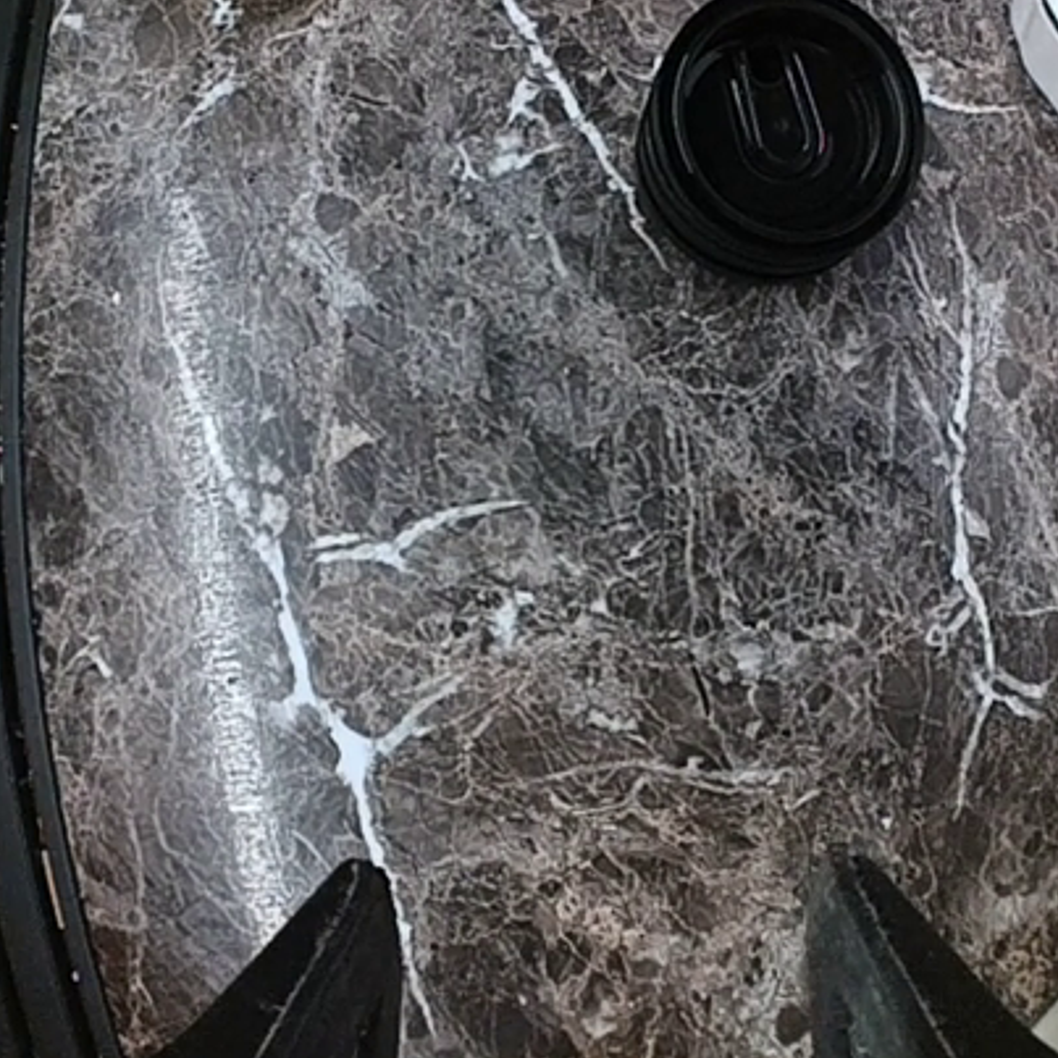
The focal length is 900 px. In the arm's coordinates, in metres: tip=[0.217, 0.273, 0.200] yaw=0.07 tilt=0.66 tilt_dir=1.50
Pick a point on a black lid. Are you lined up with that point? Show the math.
Black lid: pixel (781, 129)
Going straight down, the gripper lands at: (548, 733)
Error right in the picture: about 0.072 m
Error up in the picture: about 0.188 m
Picture right, in the arm's axes = (cos(yaw), sin(yaw)) = (cos(0.07), sin(0.07)) = (0.998, 0.070)
Picture up, in the arm's axes = (-sin(yaw), cos(yaw)) = (-0.070, 0.998)
Move = error right * picture right + error up * picture up = 0.072 * (0.998, 0.070) + 0.188 * (-0.070, 0.998) = (0.059, 0.193) m
Target = tip + move = (0.217, 0.273) + (0.059, 0.193) = (0.276, 0.466) m
Distance to move = sqrt(0.059^2 + 0.193^2) = 0.202 m
Lined up (within 0.02 m)? 0.202 >= 0.02, so no
